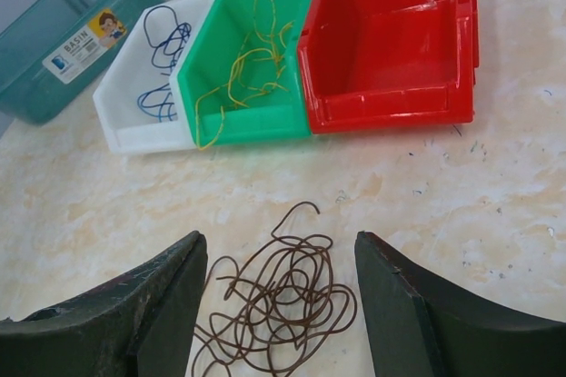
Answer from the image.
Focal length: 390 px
1. If you stood in front of the camera, facing it, which way, left or right, would you turn your head to look straight at the red plastic bin @ column 387, row 45?
left
2. Does the shallow white plastic bin @ column 149, row 129 lie within pixel columns width / 2 to width?
no
